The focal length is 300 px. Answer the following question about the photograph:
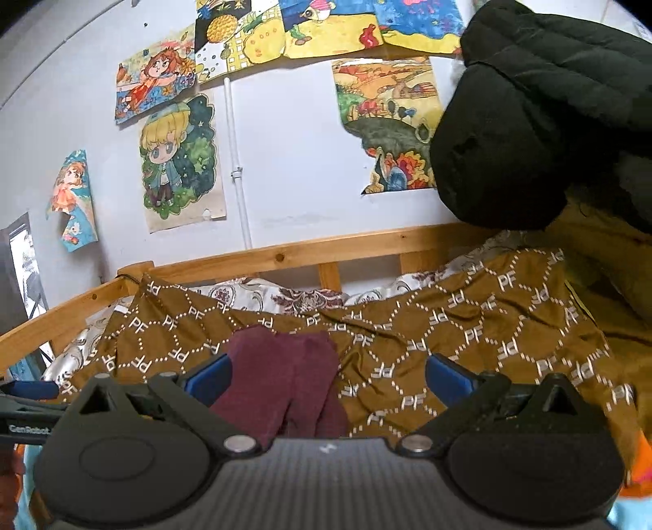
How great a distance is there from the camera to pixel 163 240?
2.603 ft

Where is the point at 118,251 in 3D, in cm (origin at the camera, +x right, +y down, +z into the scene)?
(-68.5, -10.3, 81.0)

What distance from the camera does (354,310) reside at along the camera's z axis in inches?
23.68

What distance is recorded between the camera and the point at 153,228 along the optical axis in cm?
78.4

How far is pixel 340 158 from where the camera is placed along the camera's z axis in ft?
2.361

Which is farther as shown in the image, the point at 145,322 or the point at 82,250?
the point at 82,250

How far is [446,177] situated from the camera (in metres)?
0.466

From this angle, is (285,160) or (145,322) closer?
(145,322)

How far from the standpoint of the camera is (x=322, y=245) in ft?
2.318

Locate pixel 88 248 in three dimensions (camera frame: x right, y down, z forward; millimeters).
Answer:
(-850, -123, 813)

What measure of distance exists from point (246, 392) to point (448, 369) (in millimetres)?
336

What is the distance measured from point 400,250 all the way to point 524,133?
16.01 inches

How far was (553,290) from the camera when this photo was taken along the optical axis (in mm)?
384

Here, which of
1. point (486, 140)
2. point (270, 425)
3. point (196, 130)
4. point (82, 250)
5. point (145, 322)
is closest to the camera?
point (270, 425)

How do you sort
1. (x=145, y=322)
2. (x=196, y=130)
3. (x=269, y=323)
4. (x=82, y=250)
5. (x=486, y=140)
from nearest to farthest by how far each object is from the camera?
1. (x=486, y=140)
2. (x=145, y=322)
3. (x=269, y=323)
4. (x=196, y=130)
5. (x=82, y=250)

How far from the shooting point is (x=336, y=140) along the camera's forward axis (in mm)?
708

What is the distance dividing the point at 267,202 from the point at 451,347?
56.6cm

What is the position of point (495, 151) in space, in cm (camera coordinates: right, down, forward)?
(25.3, -19.8, 37.5)

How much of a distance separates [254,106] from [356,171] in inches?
12.99

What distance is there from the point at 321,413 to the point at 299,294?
0.388 metres

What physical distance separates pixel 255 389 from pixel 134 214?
72.9 centimetres

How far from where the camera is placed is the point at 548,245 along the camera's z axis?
0.502m

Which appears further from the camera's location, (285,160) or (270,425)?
(285,160)
